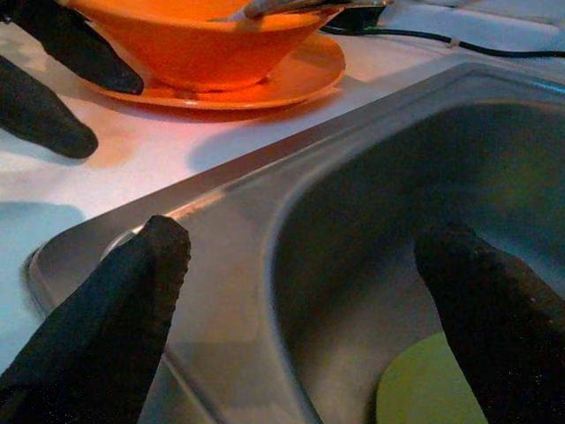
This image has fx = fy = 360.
I want to know how far pixel column 491, row 73 is from the camera. (in millimeters) No need to be exact. Spell it out.
Three hundred forty-two millimetres
I want to know how far pixel column 91, row 214 is from the camera. (in millimeters) No need to be exact. Spell it out.
One hundred fifty-five millimetres
I want to know how far pixel column 40, row 164 is from the camera. (in millimeters) No need to be exact. Spell it out.
One hundred eighty-two millimetres
I want to know how far pixel column 112, row 388 is from the camera. (in millimeters) No need to be exact. Spell it out.
Sixty-four millimetres
I want to know how far pixel column 177, row 142 is from the camera. (in millimeters) No need to be exact. Spell it out.
Two hundred seven millimetres
I want to know how far pixel column 54, row 241 is from the camera. (in millimeters) No need to be exact. Spell it out.
One hundred thirty-four millimetres
